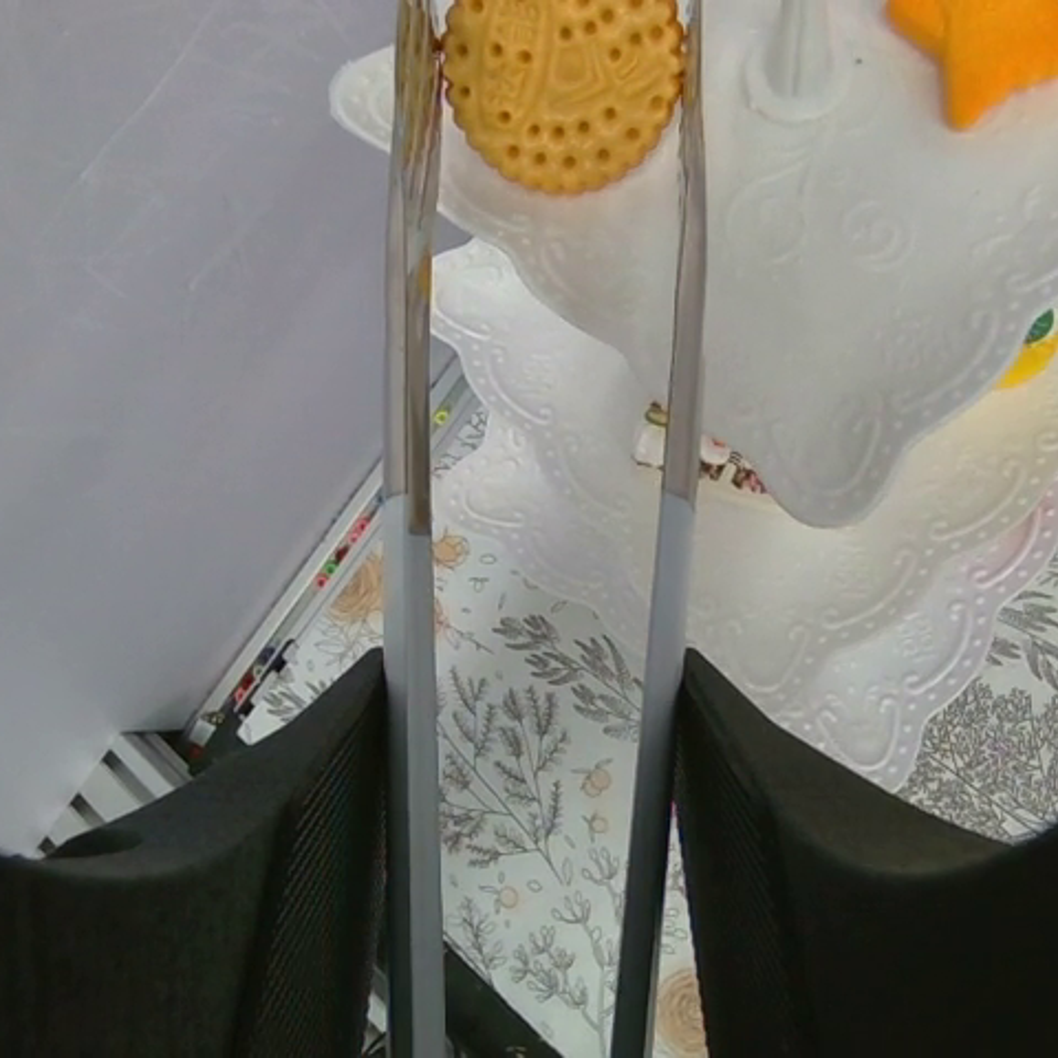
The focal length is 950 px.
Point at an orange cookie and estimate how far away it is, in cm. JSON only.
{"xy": [560, 65], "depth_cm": 14.1}
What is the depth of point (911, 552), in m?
0.285
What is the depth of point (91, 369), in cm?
35.2
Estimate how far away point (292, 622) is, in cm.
50.3
